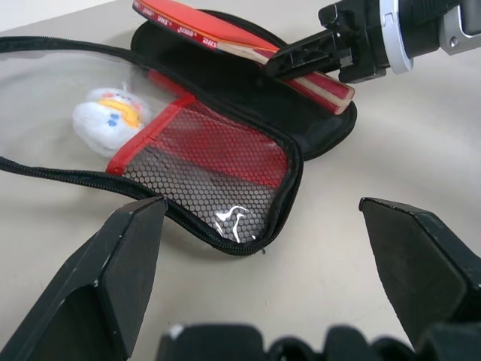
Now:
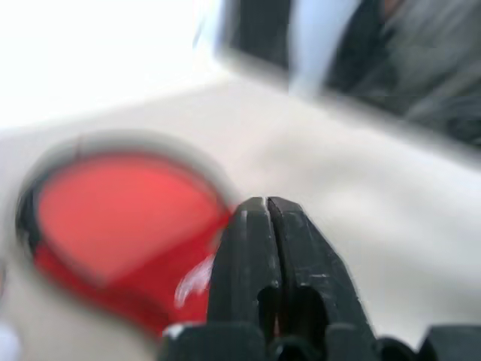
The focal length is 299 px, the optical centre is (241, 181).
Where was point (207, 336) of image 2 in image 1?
on the gripper
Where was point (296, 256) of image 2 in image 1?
on the gripper
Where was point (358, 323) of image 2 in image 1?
on the gripper
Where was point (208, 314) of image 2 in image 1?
on the gripper
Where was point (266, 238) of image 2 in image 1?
on the gripper
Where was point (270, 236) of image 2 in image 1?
on the gripper
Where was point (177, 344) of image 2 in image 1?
on the gripper
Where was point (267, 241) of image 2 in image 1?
on the gripper
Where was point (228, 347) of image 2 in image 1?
on the gripper
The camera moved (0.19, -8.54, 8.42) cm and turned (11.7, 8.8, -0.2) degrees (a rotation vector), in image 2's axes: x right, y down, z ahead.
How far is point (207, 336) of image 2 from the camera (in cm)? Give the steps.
Match in image 1: it moves with the camera, so can't triangulate
Depth ≈ 5.1 cm
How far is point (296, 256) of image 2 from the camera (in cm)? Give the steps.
Match in image 1: it moves with the camera, so can't triangulate
Depth ≈ 6.5 cm
